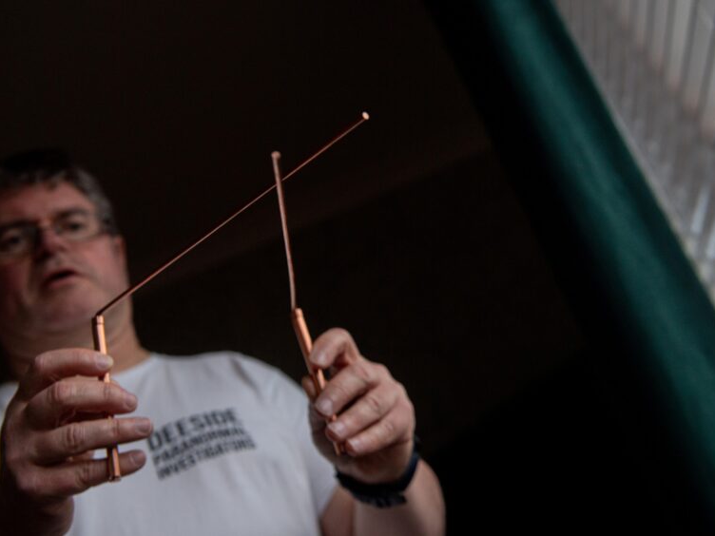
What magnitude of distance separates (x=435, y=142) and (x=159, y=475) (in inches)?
24.0

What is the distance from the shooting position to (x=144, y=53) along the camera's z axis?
3.58 ft

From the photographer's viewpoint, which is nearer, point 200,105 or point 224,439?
point 224,439

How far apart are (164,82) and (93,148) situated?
0.55 ft

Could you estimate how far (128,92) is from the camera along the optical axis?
1121 mm

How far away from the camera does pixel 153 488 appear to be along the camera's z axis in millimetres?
580

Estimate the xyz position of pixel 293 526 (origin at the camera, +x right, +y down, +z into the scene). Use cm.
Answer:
(-5, 22, 60)

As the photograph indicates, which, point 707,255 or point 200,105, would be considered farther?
point 200,105

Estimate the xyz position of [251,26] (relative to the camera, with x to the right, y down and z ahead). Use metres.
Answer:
(-0.16, -0.36, 1.05)

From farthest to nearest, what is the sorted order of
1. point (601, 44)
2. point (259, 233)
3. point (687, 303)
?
point (259, 233), point (601, 44), point (687, 303)

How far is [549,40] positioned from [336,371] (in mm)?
306

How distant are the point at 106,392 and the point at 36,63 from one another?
0.89 m

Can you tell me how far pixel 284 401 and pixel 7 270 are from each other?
34 cm

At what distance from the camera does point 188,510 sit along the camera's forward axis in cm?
57

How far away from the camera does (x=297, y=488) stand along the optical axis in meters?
0.63

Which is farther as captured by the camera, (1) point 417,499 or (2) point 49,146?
(2) point 49,146

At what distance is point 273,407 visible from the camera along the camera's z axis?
69 centimetres

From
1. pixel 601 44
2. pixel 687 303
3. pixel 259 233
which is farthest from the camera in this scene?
pixel 259 233

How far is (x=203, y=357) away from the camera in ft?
2.43

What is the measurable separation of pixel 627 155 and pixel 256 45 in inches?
27.7

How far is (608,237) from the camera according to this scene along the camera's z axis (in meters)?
0.49

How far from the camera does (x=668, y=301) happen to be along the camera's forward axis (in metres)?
0.47

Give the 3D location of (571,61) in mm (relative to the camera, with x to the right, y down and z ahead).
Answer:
(167, -161, 556)
